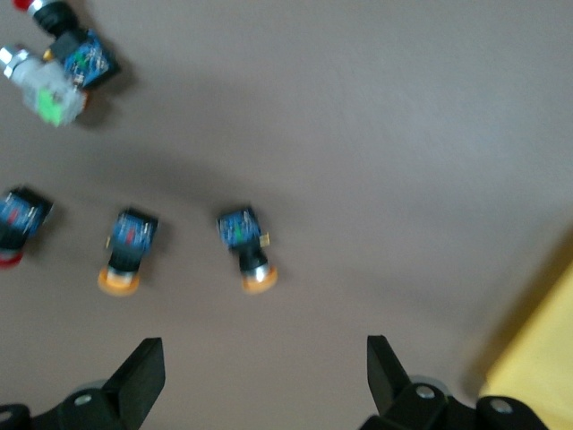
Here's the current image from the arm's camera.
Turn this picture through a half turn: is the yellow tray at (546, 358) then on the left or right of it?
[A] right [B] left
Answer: B
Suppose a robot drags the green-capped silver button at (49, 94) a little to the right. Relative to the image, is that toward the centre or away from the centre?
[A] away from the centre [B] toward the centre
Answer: B
